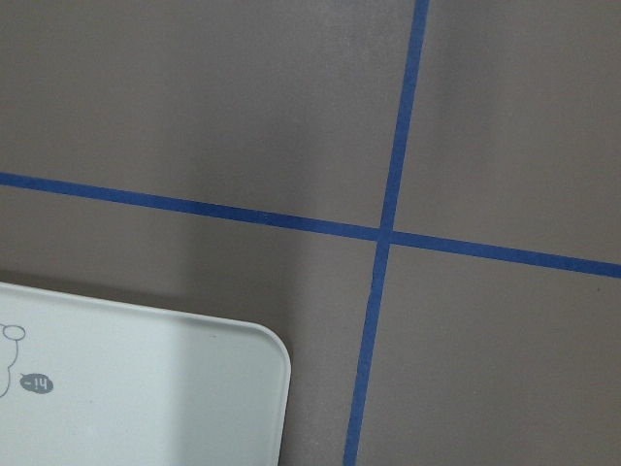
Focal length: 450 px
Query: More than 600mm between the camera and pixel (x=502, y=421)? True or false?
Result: false
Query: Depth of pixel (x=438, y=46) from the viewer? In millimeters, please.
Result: Looks like 334mm.
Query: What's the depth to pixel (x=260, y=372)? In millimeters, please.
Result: Its depth is about 349mm.
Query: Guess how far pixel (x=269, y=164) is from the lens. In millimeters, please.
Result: That's 345mm.
